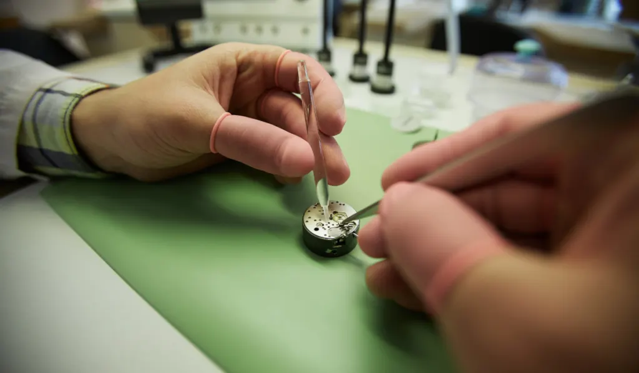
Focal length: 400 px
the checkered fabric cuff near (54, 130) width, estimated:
6.3 cm
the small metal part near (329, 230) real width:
3.0 cm
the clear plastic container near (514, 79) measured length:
9.7 cm
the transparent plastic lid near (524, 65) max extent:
8.8 cm
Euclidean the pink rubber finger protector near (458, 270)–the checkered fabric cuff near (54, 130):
24.8 cm
